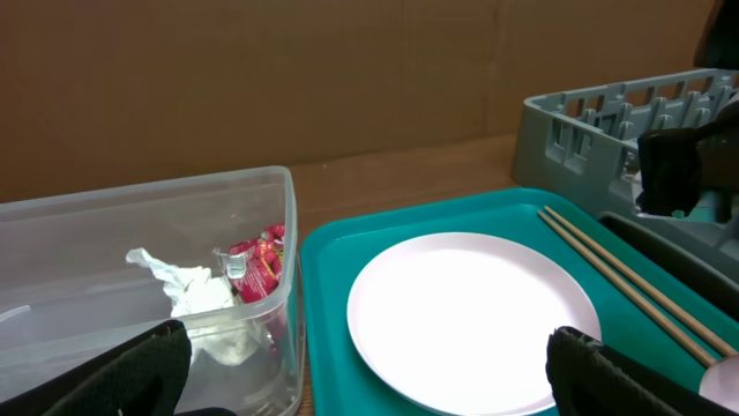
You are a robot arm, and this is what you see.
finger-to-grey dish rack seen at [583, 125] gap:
38.6 centimeters
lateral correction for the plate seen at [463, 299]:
Right
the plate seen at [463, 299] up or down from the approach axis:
Down
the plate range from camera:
31.4 centimeters
